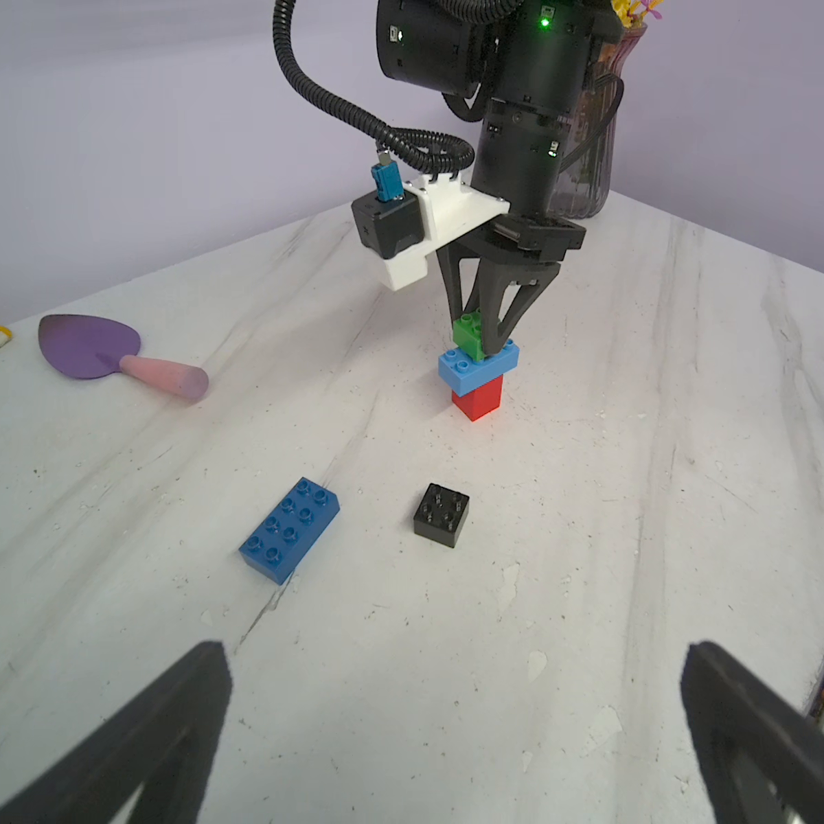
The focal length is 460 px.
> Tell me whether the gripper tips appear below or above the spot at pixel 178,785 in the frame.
above
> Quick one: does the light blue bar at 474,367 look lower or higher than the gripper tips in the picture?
higher
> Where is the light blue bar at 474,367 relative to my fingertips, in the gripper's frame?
right: 0.007m, then down: 0.058m, then forward: 0.293m
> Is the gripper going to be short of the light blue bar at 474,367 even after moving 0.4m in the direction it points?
no
